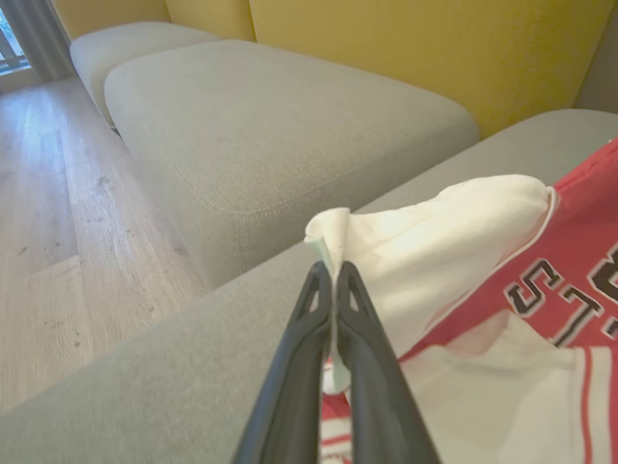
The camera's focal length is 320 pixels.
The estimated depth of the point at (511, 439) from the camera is fourteen centimetres.
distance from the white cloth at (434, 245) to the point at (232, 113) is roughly fifty-five centimetres
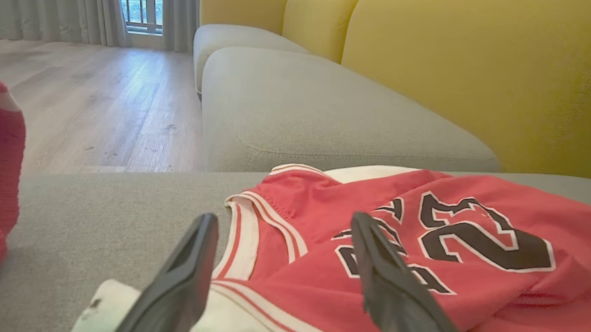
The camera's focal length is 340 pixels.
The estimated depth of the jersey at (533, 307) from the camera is twenty-one centimetres.
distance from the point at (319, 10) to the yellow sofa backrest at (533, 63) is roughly one hundred thirty-six centimetres
